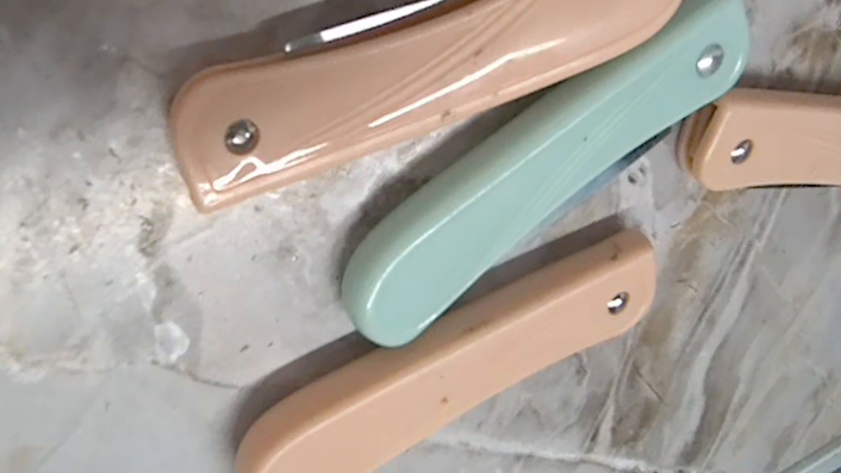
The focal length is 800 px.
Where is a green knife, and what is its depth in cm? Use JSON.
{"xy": [547, 157], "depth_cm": 15.4}
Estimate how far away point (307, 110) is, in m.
0.13
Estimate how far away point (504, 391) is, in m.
0.19
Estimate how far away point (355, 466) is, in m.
0.16
